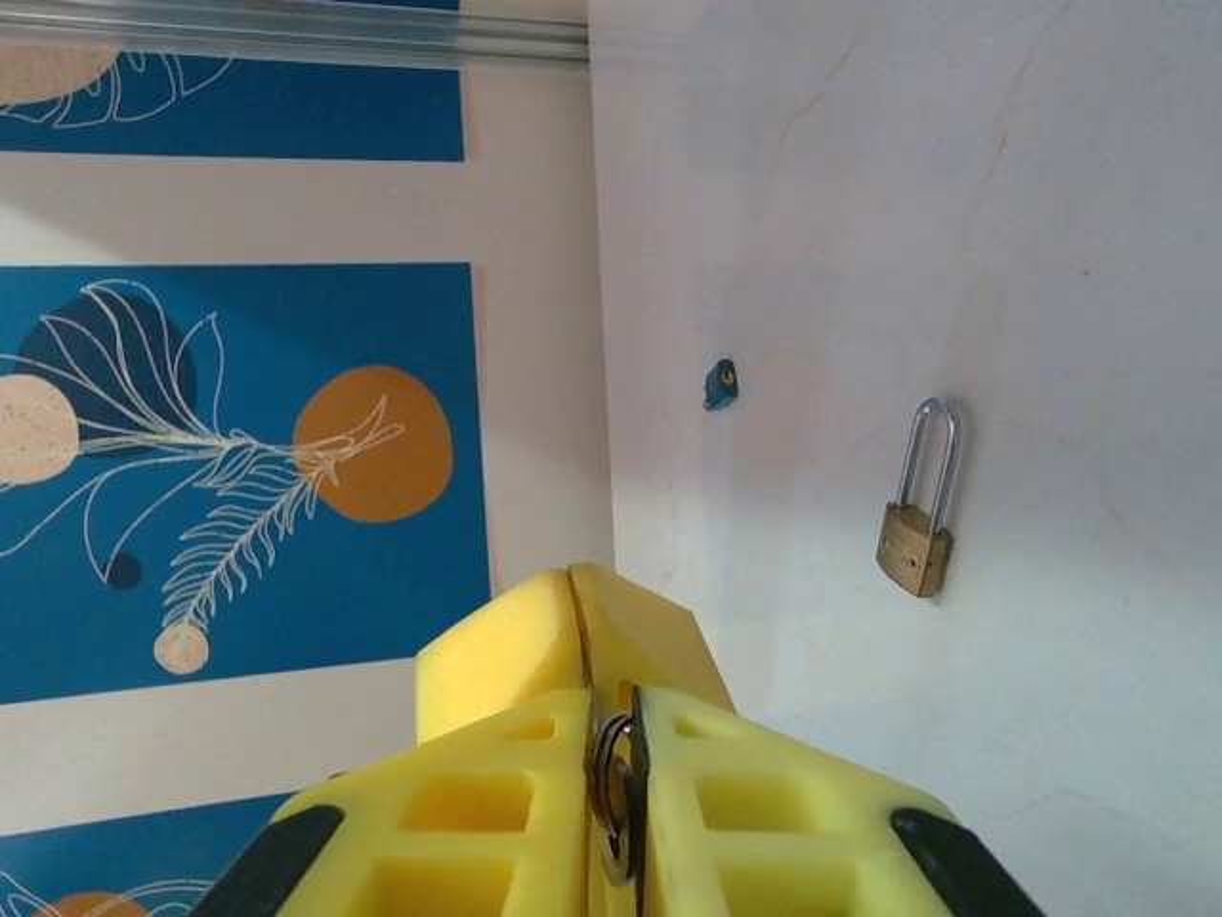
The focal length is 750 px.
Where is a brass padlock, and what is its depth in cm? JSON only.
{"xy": [913, 543], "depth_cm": 28.0}
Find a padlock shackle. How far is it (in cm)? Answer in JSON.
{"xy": [936, 405], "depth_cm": 27.7}
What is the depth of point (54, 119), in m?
0.713
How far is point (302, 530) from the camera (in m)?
0.764
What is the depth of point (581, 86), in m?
0.824
